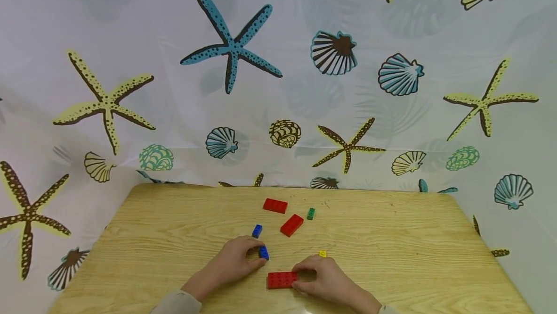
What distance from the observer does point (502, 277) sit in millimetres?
566

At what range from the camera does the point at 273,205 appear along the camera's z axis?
704 millimetres

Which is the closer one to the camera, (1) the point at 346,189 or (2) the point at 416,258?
(2) the point at 416,258

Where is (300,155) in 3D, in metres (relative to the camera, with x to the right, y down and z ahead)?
(0.062, -0.004, 0.697)

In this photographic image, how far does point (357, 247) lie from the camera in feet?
2.04

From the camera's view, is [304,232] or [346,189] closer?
[304,232]

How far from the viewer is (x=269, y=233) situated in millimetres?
648

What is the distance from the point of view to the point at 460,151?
0.66 meters

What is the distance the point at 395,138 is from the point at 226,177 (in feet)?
1.63

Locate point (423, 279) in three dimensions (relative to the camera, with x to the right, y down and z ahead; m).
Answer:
(0.340, 0.318, 0.563)

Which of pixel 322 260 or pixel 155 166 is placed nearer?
pixel 322 260

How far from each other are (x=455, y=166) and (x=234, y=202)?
0.66 metres

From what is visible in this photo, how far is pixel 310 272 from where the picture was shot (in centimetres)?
55.4

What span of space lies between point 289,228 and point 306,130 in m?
0.28

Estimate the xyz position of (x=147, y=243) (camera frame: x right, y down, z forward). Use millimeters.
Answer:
(-318, 234, 632)

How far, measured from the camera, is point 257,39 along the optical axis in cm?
48.3

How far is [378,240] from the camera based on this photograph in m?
0.64

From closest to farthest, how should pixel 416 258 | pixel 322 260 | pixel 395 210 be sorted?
1. pixel 322 260
2. pixel 416 258
3. pixel 395 210

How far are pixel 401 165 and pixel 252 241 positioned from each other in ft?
1.57

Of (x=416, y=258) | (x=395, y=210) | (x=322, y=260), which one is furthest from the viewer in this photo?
(x=395, y=210)

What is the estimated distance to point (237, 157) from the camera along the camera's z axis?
719mm

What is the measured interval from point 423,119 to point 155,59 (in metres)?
0.61

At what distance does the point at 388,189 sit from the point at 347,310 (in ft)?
1.39
